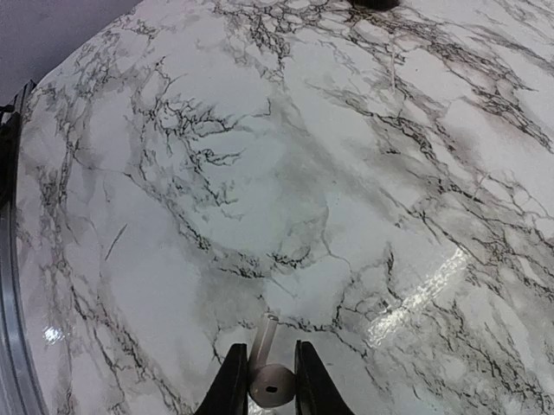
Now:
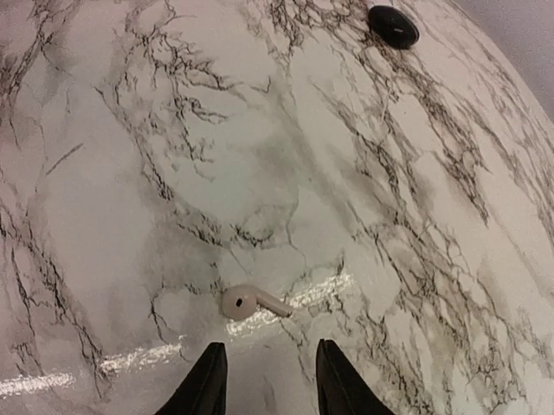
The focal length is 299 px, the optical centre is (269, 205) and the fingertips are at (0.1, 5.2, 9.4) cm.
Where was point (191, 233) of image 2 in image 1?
[234, 274]
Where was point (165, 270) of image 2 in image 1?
[218, 313]
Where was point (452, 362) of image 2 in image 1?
[553, 327]
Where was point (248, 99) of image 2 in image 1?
[253, 129]
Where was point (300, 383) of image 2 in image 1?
[374, 395]
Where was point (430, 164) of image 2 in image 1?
[462, 112]
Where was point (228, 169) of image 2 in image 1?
[252, 203]
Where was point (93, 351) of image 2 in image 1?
[173, 399]
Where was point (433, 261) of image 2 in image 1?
[498, 218]
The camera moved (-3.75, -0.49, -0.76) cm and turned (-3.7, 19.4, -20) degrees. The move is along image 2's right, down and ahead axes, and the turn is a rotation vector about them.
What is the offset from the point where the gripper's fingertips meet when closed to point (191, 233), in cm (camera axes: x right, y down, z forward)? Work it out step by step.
Same point in image 1: (234, 274)
Lens distortion: small
With the camera's turn undone = (234, 274) rotated by (3.7, -19.4, 20) degrees = (104, 224)
Disparity in x = 104 - 191 = -87 px
Pixels from centre = 104 - 269 = -165 px
Depth = (focal length * move right - pixels from centre * move ahead) / disparity = (299 * (-3.75) - (-165) * (-0.76)) / (-87) = (-1121.25 - 125.4) / (-87) = -1246.65 / (-87) = 14.3 cm
Right of the camera = (x - centre x) * depth / focal length = (191 - 269) * 14.3 / 299 = -3.7 cm
Down from the camera = (y - centre y) * depth / focal length = (233 - 205) * 14.3 / 299 = 1.3 cm
From the fingertips = (right, down, depth) - fingertips = (-3.7, 1.3, 14.3) - (0.1, 5.2, 9.4) = (-3.8, -3.9, 4.9) cm
Between the fingers? no
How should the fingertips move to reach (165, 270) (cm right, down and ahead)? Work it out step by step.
Same point in image 1: (218, 313)
Lens distortion: small
With the camera's turn undone = (218, 313) rotated by (3.7, -19.4, 20) degrees = (70, 260)
Disparity in x = 70 - 165 = -95 px
Pixels from centre = 70 - 269 = -199 px
Depth = (focal length * move right - pixels from centre * move ahead) / disparity = (299 * (-3.75) - (-199) * (-0.76)) / (-95) = (-1121.25 - 151.24) / (-95) = -1272.49 / (-95) = 13.4 cm
Right of the camera ≈ -4.9 cm
Down from the camera ≈ 3.1 cm
From the fingertips = (right, down, depth) - fingertips = (-4.9, 3.1, 13.4) - (0.1, 5.2, 9.4) = (-5.0, -2.1, 4.0) cm
Between the fingers? no
